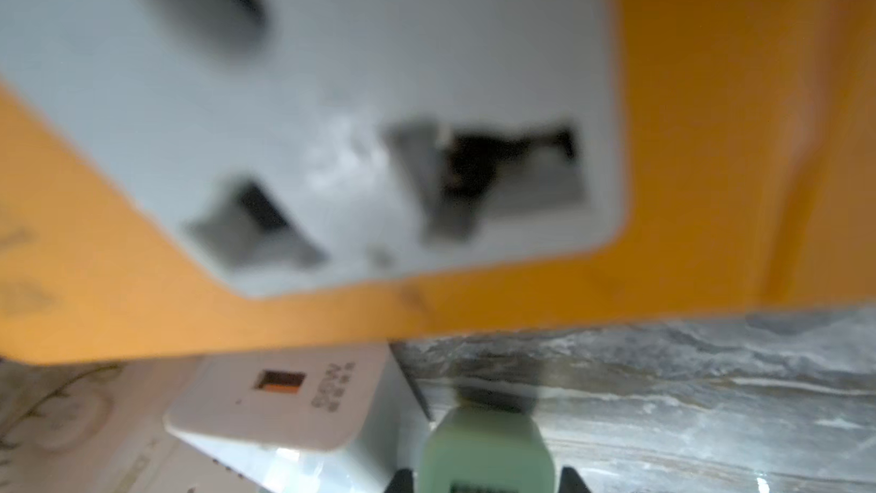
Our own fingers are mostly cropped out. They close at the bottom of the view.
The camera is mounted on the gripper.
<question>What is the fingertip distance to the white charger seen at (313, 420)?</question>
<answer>4.9 centimetres</answer>
